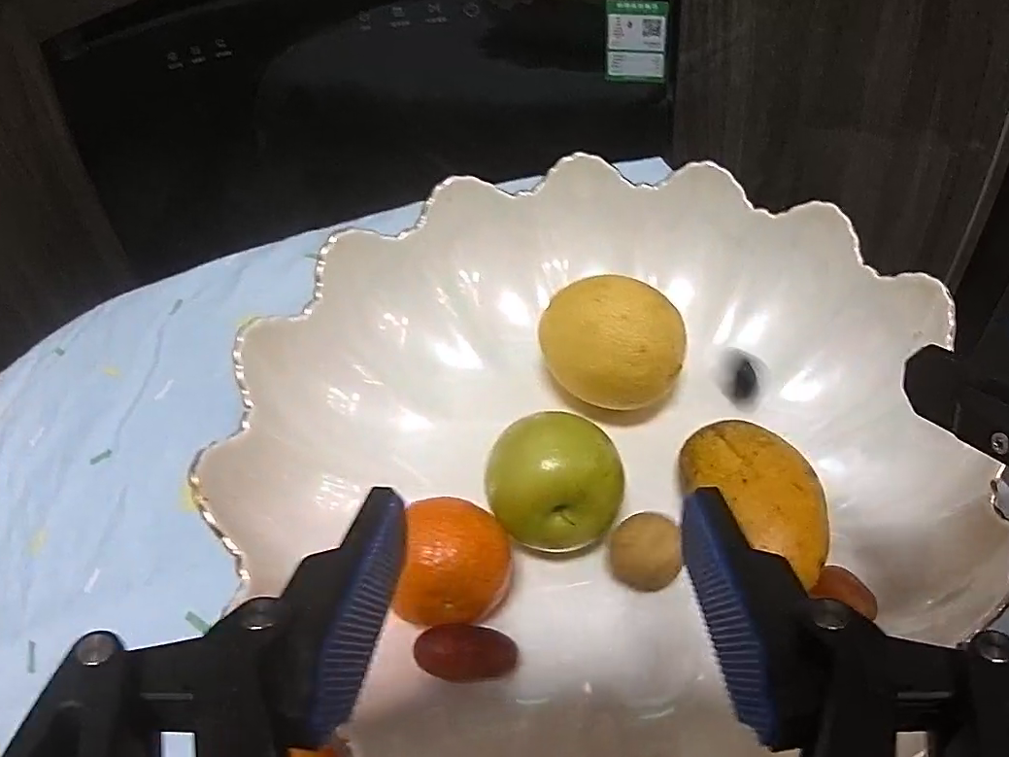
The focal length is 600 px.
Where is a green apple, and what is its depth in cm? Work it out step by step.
Position in the image: (553, 473)
Endpoints: (554, 411), (554, 551)
Span in pixels = 551 - 411 = 140 px
Actual span: about 4.7 cm
Distance = focal length * actual span / span in pixels = 600 * 4.7 / 140 = 20.1 cm
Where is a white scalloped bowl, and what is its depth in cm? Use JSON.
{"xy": [612, 745], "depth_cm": 15.3}
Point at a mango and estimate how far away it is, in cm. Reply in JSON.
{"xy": [763, 477], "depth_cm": 18.6}
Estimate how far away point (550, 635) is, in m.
0.19
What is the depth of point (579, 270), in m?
0.29
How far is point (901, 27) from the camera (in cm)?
35.1
